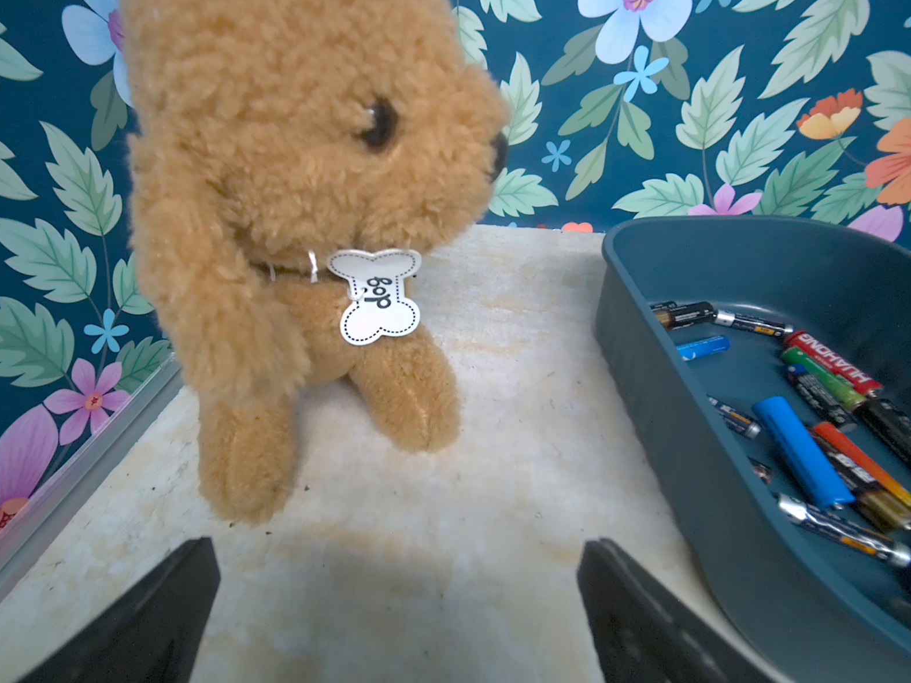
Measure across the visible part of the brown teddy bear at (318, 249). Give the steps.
Real size ~ 10.4 cm
Endpoints: (138, 259), (448, 243)
Size in the image = sqrt((448 - 138)**2 + (259 - 243)**2) = 310 px
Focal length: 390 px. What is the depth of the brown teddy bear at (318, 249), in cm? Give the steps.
Distance from the camera = focal length * real size / size in the image = 390 * 10.4 / 310 = 13.1 cm
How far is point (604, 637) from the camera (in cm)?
8.7
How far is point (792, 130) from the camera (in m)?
0.339
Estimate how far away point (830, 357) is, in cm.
24.7
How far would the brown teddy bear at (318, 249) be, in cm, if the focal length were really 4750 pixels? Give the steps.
Distance from the camera = focal length * real size / size in the image = 4750 * 10.4 / 310 = 159.4 cm
